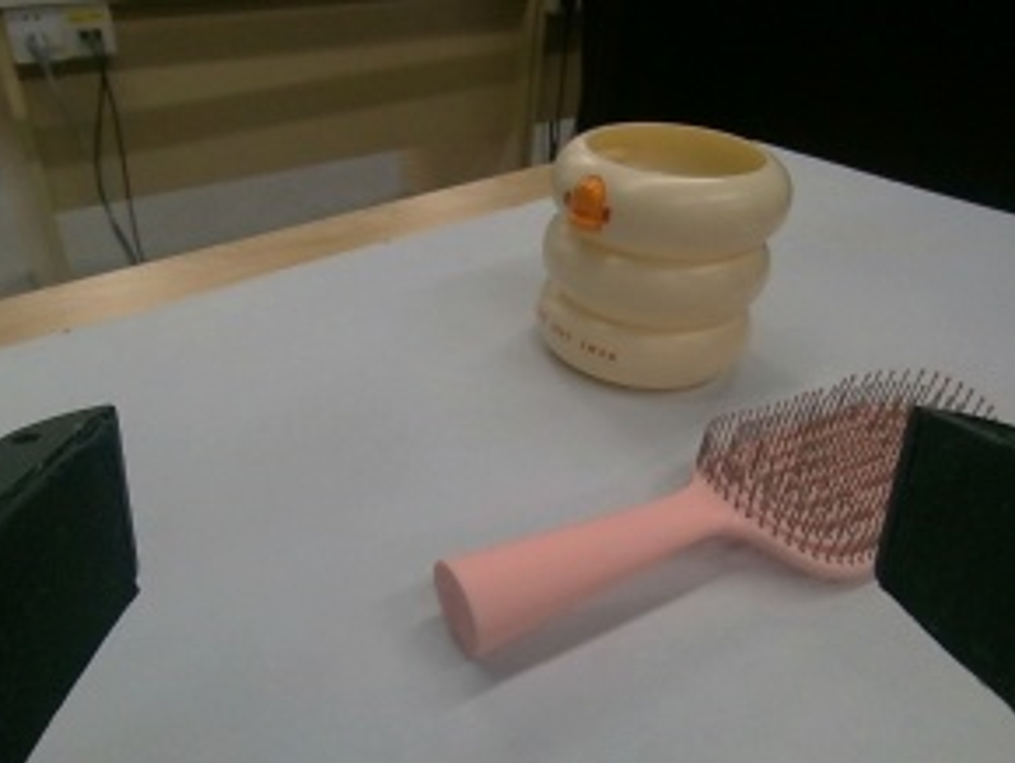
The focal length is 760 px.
Operator: How wide do my fingers need to spread to hold the cream holder?
Robot: That'd be about 9.7 centimeters.
Operator: From where this photo was taken, how far away is the hairbrush?
Robot: I'd estimate 25.8 centimeters.
